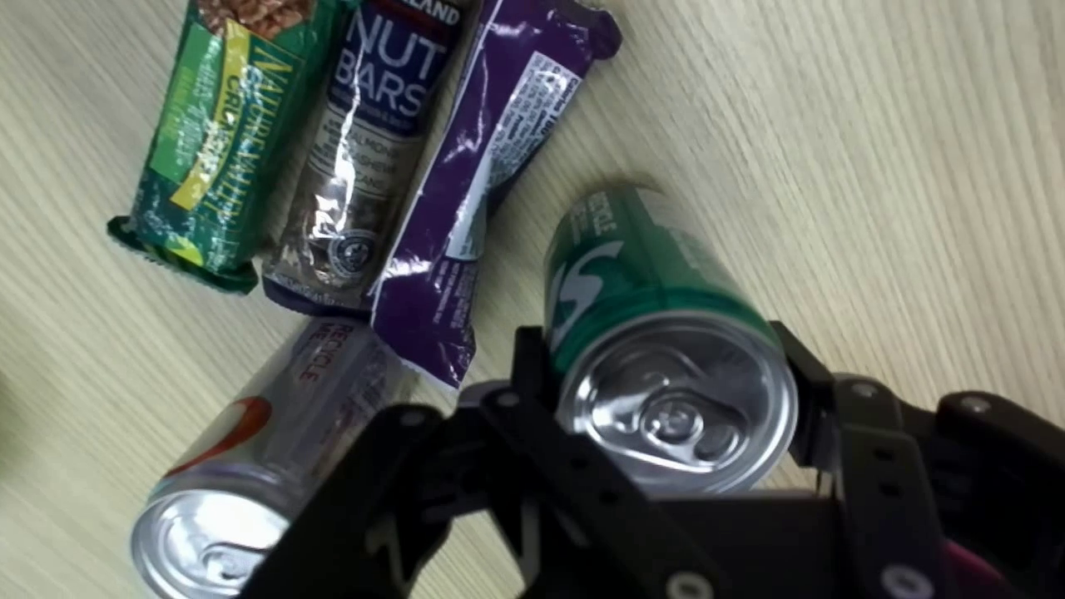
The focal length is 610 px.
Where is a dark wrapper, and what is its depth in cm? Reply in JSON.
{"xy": [359, 159], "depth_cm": 20.3}
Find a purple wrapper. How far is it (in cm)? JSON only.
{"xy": [458, 182], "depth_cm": 19.8}
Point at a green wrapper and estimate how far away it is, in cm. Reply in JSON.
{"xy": [228, 150], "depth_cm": 19.7}
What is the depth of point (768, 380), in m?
0.131
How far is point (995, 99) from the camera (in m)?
0.206
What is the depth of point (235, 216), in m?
0.207
